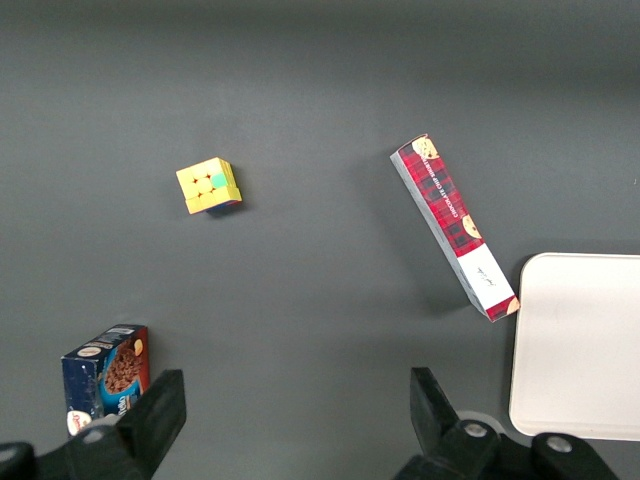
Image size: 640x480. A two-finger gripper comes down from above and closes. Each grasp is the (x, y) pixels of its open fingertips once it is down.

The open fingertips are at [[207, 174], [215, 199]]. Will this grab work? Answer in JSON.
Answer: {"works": false, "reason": "too_narrow"}

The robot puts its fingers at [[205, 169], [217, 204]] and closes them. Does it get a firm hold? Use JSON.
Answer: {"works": false, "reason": "too_narrow"}

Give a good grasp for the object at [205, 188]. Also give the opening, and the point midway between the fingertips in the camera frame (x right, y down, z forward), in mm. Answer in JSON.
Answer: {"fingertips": [[186, 165], [237, 208]], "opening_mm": 88, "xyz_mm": [-147, -77, 514]}

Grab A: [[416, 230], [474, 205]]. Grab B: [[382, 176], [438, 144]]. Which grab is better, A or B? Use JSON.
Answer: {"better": "A", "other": "off_balance"}

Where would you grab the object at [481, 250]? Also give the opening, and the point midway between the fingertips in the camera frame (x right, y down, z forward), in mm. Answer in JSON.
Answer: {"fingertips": [[430, 240], [474, 217]], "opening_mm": 61, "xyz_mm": [160, -20, 479]}

